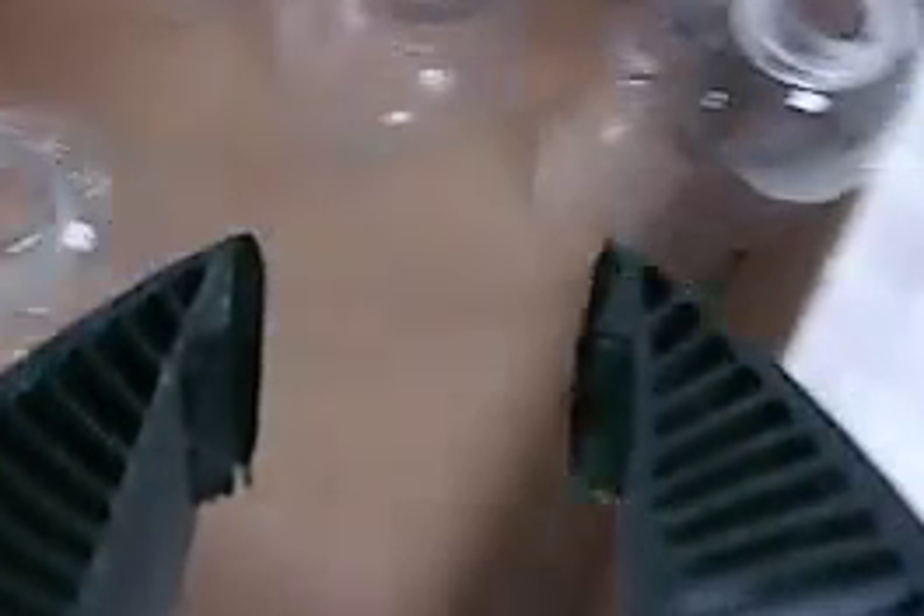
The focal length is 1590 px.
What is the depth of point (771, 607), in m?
0.093
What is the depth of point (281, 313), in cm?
29.5
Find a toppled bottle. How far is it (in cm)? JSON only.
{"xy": [761, 75], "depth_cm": 20.6}
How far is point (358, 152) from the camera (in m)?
0.305
